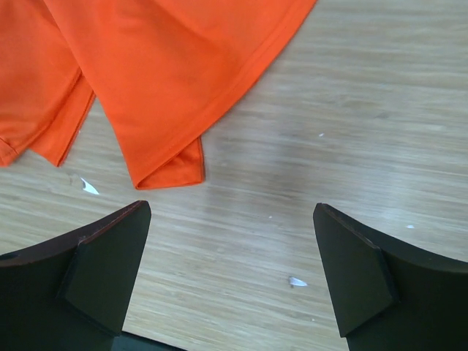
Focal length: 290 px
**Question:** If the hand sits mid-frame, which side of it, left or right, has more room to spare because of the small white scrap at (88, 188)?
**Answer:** Right

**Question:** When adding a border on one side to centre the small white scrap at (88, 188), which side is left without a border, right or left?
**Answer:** Right

